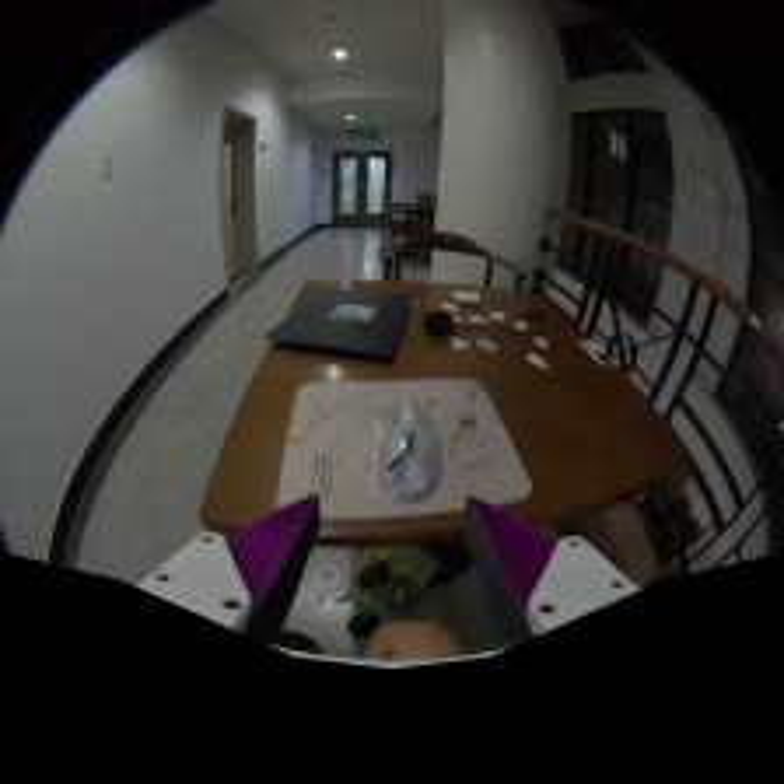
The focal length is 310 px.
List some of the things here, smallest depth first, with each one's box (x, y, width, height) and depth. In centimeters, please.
white desk mat: [276, 378, 256, 144]; 33.1 cm
clear plastic bag: [378, 402, 63, 98]; 33.3 cm
black laptop: [266, 290, 150, 70]; 55.9 cm
wooden chair: [378, 231, 147, 59]; 117.7 cm
wooden chair: [382, 203, 52, 42]; 426.9 cm

